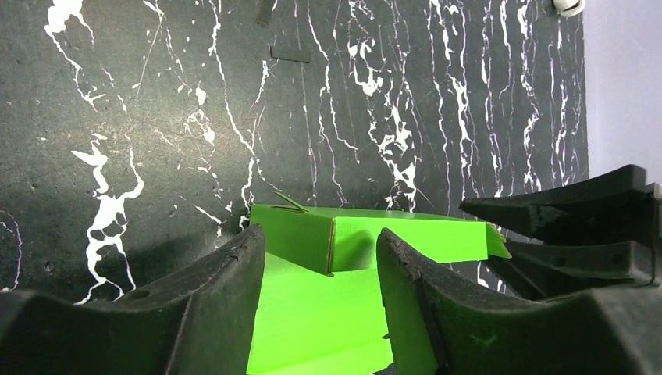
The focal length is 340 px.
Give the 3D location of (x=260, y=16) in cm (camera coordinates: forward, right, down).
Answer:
(20.7, -4.0, -10.8)

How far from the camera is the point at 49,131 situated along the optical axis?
0.147 metres

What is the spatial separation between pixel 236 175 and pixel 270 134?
0.112 ft

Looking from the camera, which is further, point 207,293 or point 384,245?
point 384,245

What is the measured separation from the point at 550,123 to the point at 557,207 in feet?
1.006

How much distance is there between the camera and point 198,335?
0.071m

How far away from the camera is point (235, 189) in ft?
0.651

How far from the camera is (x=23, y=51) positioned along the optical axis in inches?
5.56

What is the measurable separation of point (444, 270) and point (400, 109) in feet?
0.702

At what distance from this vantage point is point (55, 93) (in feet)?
0.485

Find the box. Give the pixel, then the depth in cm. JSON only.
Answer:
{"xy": [312, 313], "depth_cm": 23.2}

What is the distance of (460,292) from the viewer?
0.076 metres

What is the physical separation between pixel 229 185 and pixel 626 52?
697 mm

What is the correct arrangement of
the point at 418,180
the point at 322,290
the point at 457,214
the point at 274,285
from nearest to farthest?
the point at 274,285, the point at 322,290, the point at 418,180, the point at 457,214

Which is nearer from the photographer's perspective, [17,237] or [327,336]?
[17,237]

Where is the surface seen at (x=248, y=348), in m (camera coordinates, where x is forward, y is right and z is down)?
(0.119, -0.027, 0.056)

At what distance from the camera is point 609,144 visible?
58.3 cm

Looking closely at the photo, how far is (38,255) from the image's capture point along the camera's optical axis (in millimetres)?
144
